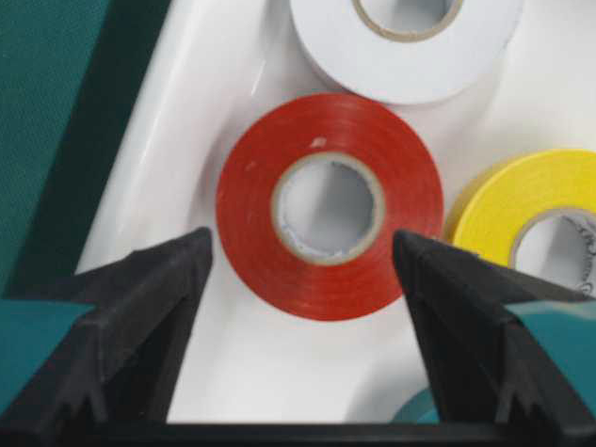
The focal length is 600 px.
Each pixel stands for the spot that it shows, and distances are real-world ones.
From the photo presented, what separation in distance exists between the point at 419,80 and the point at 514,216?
53 millimetres

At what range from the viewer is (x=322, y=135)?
19.5 cm

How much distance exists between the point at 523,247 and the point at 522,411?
0.134m

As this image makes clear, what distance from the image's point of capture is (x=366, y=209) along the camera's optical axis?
8.39 inches

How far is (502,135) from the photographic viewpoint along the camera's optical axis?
21.1 cm

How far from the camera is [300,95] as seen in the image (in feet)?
0.694

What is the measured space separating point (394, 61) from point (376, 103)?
15mm

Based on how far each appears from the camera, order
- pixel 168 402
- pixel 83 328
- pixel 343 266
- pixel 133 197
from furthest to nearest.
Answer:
pixel 343 266 > pixel 133 197 > pixel 168 402 > pixel 83 328

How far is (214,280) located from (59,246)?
0.059 m

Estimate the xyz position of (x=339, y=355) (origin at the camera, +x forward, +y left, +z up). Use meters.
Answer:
(0.217, -0.015, -0.048)

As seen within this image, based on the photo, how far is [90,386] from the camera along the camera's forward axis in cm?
9.5

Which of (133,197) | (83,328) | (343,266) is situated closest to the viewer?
(83,328)

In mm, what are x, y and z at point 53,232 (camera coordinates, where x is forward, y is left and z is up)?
(218, 90, -3)

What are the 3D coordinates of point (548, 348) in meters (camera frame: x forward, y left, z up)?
(0.088, -0.037, -0.018)

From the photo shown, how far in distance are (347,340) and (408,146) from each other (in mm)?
73

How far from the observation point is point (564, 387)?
0.087 meters

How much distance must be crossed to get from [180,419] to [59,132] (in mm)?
114

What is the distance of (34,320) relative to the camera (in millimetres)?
95

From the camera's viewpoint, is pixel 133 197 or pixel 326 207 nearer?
pixel 133 197

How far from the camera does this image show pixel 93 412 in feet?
0.321

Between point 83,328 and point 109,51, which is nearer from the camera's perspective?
point 83,328

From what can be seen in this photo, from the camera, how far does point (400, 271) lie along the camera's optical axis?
15.7 cm

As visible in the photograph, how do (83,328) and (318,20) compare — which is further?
(318,20)
